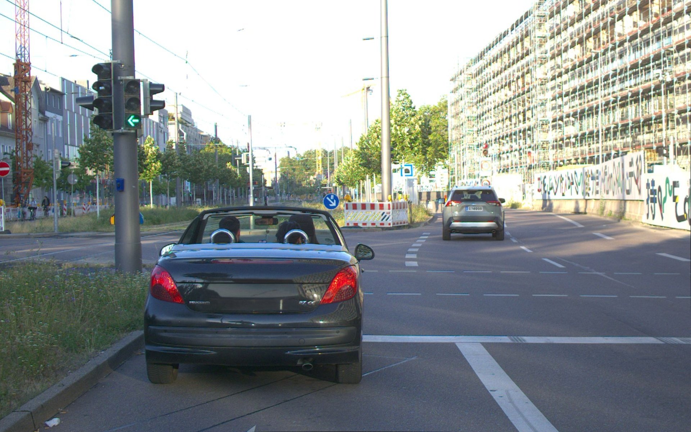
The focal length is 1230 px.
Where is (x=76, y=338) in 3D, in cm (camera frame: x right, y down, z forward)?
(-234, 111, 1081)

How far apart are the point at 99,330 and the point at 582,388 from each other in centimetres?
446

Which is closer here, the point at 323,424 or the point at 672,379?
the point at 323,424

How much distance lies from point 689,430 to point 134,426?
3569mm

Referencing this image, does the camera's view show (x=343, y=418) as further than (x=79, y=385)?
No

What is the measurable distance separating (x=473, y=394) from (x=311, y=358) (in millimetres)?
1283

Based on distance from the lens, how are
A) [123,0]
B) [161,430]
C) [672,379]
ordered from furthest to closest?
[123,0]
[672,379]
[161,430]

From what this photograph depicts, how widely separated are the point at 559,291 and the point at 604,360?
7.50m

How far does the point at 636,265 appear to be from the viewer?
25.2 m

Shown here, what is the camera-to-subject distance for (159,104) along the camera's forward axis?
65.9 feet

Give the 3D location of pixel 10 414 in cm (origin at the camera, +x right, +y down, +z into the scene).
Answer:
(-201, 122, 743)

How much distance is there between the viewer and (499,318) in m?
14.6

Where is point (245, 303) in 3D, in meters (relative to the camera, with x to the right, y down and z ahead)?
(-0.72, 0.67, 9.07)

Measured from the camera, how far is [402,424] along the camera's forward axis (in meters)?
8.06

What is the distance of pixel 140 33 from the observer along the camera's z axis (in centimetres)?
2008

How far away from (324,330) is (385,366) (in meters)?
1.85

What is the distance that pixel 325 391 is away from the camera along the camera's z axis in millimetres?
9396

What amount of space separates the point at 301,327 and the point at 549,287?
10911mm

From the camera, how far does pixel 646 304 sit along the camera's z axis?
54.8 ft

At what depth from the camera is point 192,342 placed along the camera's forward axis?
29.6ft

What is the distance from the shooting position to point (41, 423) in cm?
769

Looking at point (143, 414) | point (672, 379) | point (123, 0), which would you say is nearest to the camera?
point (143, 414)
